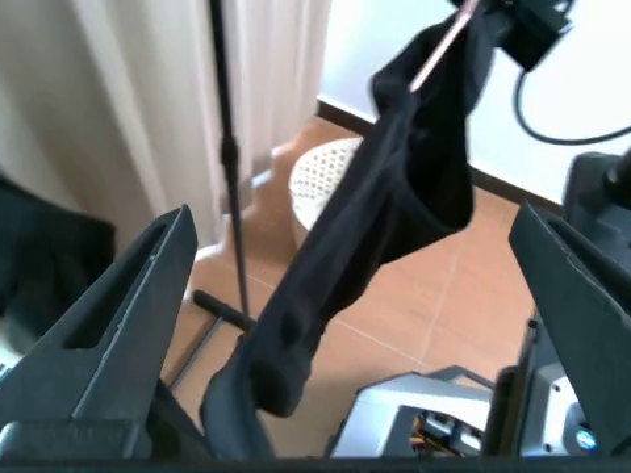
- Looking at this photo, is the spot at (410, 423) farther from the camera than the spot at (220, 260)?
A) Yes
B) No
- B)
- distance camera the spot at (577, 57)
A) 0.6 m
B) 0.3 m
C) 1.2 m
- C)
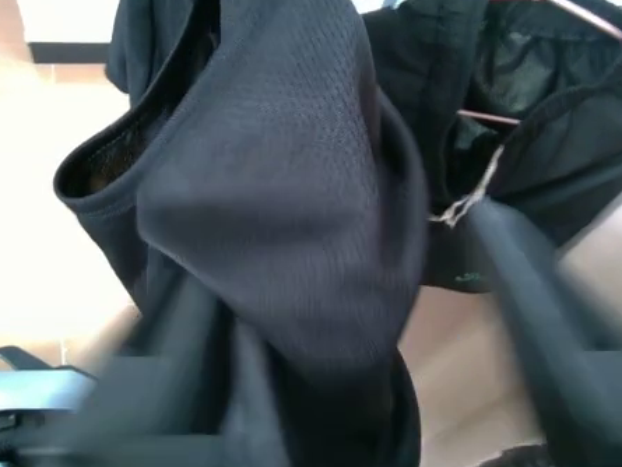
- Looking at this photo, is the spot at (427, 18) farther from the camera than the spot at (456, 306)?
A) Yes
B) No
- B)
- distance camera the spot at (502, 17)
A) 0.4 m
B) 0.9 m
C) 0.1 m
D) 0.2 m
- A)
